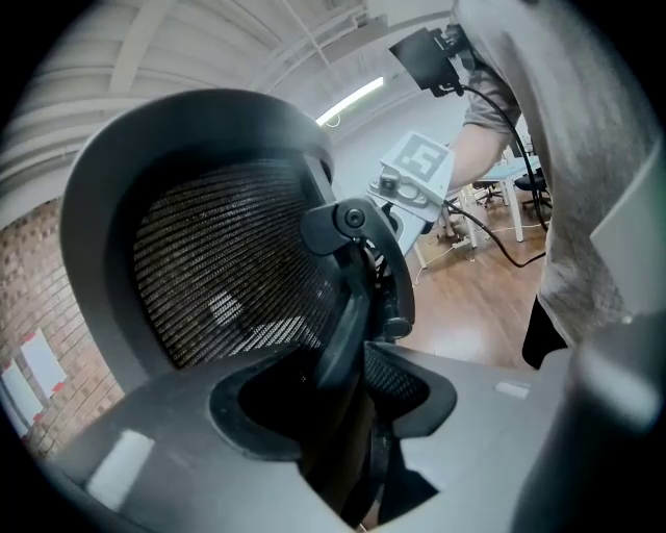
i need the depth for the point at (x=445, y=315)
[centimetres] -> approximately 104.2 cm
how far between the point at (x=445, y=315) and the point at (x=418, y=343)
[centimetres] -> approximately 30.9 cm
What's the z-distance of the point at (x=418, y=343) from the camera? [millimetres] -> approximately 1003 mm
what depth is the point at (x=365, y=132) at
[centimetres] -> approximately 239.9 cm
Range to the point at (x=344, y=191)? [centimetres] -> approximately 297.6 cm
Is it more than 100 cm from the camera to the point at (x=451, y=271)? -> yes
